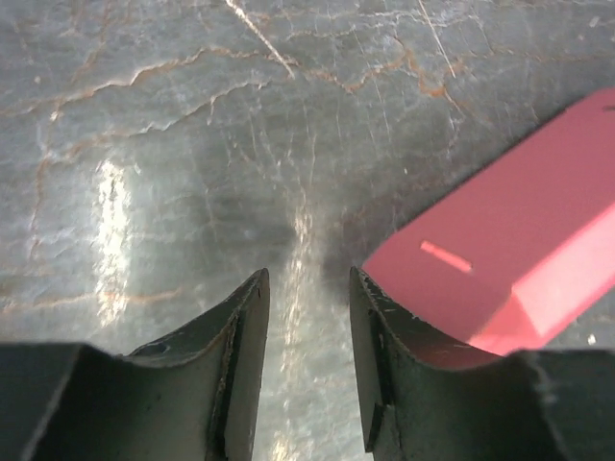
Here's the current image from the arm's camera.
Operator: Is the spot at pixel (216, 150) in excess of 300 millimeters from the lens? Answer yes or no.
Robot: No
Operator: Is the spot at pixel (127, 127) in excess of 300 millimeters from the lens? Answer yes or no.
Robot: No
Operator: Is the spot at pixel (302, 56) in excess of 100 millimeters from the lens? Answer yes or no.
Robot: Yes
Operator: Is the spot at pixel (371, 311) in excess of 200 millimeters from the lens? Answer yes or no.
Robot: No
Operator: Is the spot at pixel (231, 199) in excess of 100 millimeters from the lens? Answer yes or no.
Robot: Yes
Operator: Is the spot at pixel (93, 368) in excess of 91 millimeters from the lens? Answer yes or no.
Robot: No
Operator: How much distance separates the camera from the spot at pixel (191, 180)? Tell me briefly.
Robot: Roughly 171 millimeters from the viewpoint.
